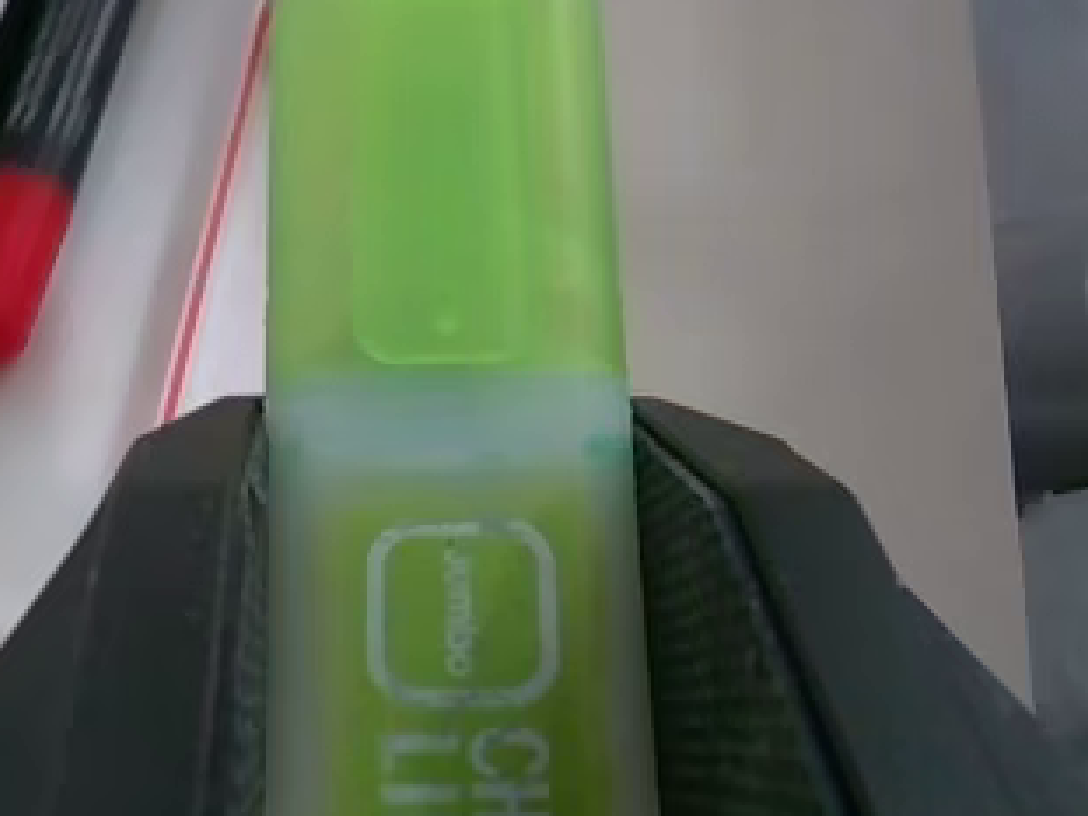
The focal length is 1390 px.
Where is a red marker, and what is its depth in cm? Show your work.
Position in the image: (15, 222)
Opposite edges: (20, 82), (103, 109)
Apparent size = sqrt((103 - 20)**2 + (109 - 82)**2) = 87 px
Real size ~ 1.5 cm
Distance = focal length * real size / apparent size = 1390 * 1.5 / 87 = 24.0 cm
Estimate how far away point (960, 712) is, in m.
0.06
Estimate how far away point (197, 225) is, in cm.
23.4
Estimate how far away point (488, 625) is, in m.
0.08
